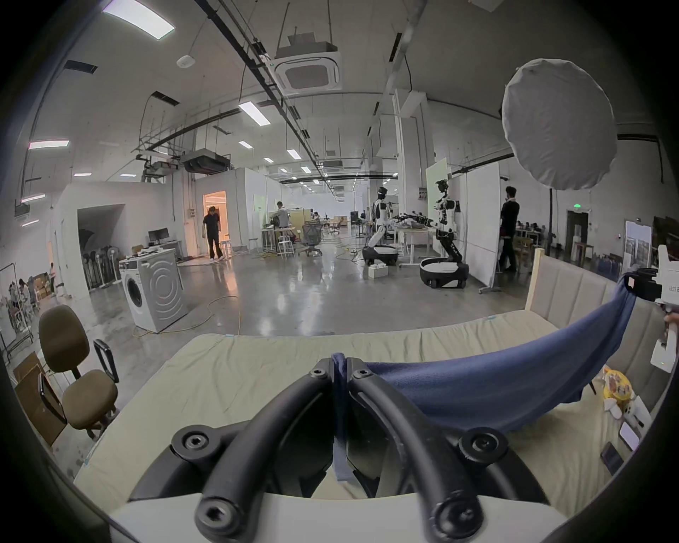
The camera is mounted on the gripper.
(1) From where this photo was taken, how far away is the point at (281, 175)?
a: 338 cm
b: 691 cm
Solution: b
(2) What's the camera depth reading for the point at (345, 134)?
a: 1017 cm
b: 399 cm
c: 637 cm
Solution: c
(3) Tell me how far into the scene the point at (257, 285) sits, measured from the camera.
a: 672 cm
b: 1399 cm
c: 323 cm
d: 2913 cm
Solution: c
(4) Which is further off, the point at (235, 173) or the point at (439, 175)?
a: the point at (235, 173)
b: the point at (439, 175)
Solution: a
